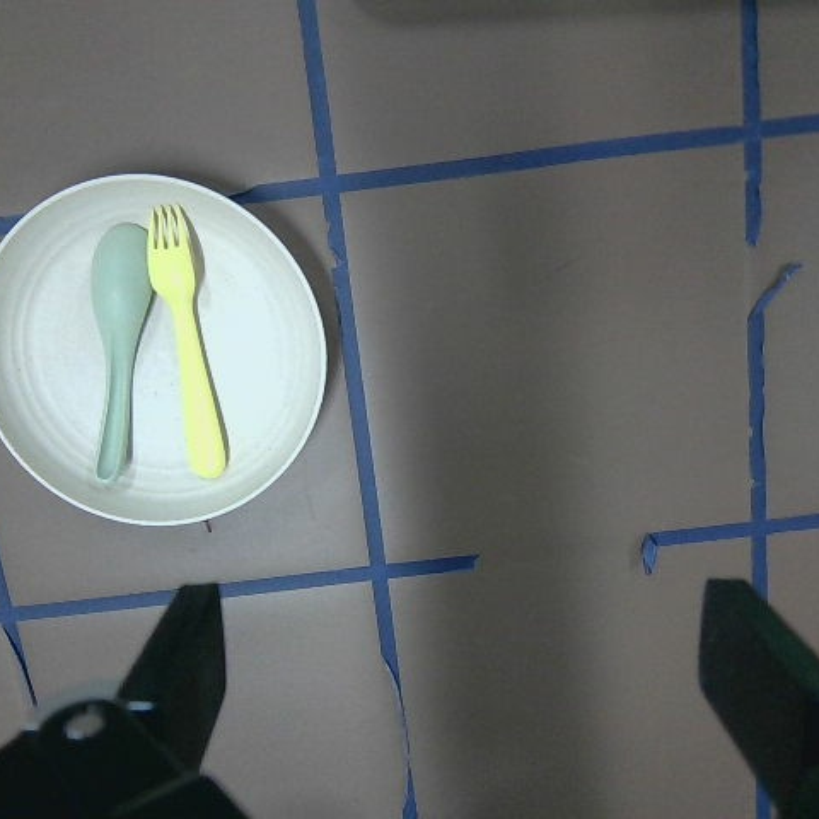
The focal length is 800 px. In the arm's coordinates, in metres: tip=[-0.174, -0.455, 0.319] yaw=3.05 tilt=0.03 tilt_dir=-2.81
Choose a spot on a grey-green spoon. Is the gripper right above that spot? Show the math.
Grey-green spoon: at (115, 352)
Where the gripper would land: (421, 367)
Error right in the image ≈ -0.178 m
Error up in the image ≈ 0.013 m
Image right, in the arm's axes = (cos(yaw), sin(yaw)) = (cos(3.05), sin(3.05)) = (-0.996, 0.091)
Image up, in the arm's axes = (-sin(yaw), cos(yaw)) = (-0.091, -0.996)
Move = error right × image right + error up × image up = -0.178 × (-0.996, 0.091) + 0.013 × (-0.091, -0.996) = (0.176, -0.029) m
New position = tip + move = (-0.174, -0.455) + (0.176, -0.029) = (0.002, -0.484) m
Length of the move = √(0.176² + (-0.029)²) = 0.178 m
Lined up (within 0.02 m)? 0.178 ≥ 0.02, so no
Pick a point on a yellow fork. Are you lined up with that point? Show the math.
Yellow fork: at (185, 365)
Where the gripper would land: (421, 367)
Error right in the image ≈ -0.137 m
Error up in the image ≈ 0.004 m
Image right, in the arm's axes = (cos(yaw), sin(yaw)) = (cos(3.05), sin(3.05)) = (-0.996, 0.091)
Image up, in the arm's axes = (-sin(yaw), cos(yaw)) = (-0.091, -0.996)
Move = error right × image right + error up × image up = -0.137 × (-0.996, 0.091) + 0.004 × (-0.091, -0.996) = (0.136, -0.016) m
New position = tip + move = (-0.174, -0.455) + (0.136, -0.016) = (-0.038, -0.471) m
Length of the move = √(0.136² + (-0.016)²) = 0.137 m
Lined up (within 0.02 m)? 0.137 ≥ 0.02, so no
